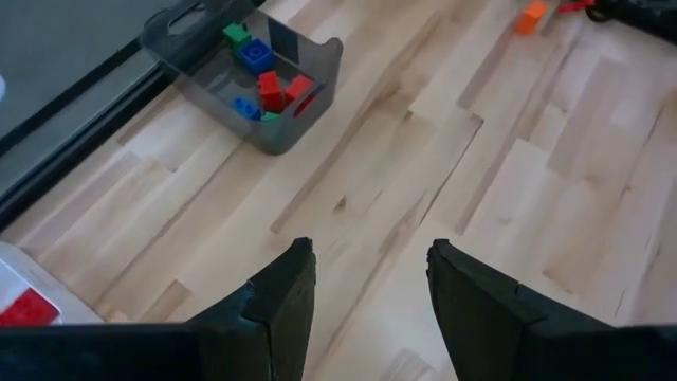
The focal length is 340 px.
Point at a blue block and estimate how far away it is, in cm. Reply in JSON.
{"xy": [257, 57], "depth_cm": 43.1}
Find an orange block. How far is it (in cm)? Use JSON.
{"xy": [525, 19], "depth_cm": 47.6}
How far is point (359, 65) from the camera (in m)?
0.46
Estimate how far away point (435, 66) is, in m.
0.46
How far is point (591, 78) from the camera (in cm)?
46.1
